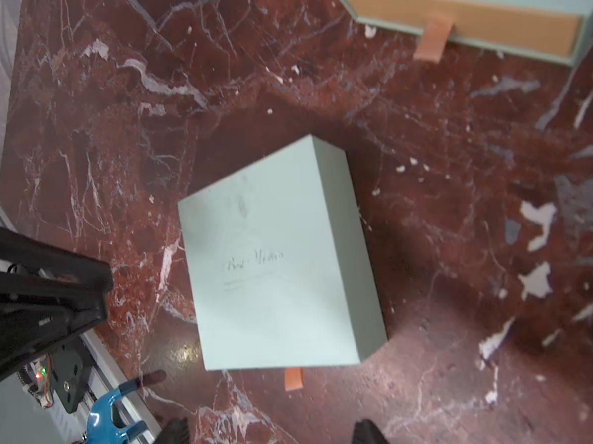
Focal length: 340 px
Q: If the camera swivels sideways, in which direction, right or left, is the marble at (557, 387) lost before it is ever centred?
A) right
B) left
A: B
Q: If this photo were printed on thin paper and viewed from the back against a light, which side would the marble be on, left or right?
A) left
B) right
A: A
